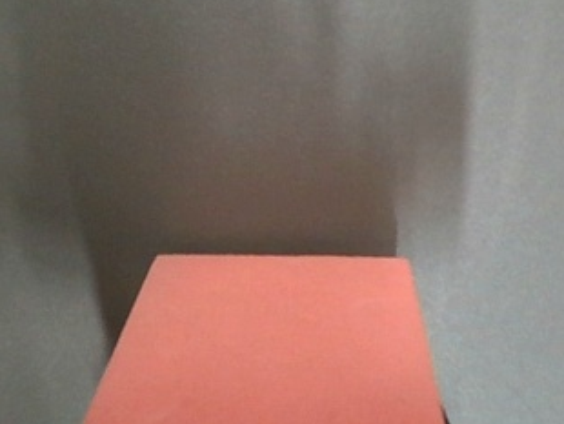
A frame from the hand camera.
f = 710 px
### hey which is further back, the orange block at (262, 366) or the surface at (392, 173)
surface at (392, 173)

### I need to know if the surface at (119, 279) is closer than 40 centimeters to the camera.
Yes.

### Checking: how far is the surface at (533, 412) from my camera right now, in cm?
19.0

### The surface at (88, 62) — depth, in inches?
6.1

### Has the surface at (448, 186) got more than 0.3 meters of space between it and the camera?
No.

